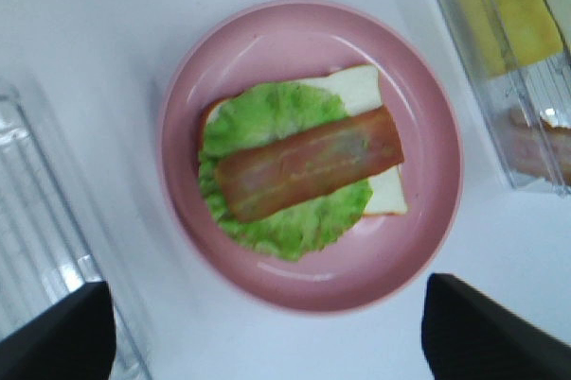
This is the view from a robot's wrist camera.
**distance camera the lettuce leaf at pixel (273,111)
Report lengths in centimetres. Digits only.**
29.7

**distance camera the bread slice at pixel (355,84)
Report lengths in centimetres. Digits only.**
31.6

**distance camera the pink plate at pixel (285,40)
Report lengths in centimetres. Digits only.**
32.0

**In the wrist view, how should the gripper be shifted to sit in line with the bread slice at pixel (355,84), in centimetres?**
right 6.3, up 2.5

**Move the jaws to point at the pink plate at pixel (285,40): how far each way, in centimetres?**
right 1.7, up 5.3

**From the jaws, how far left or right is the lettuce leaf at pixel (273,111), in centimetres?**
right 0.7

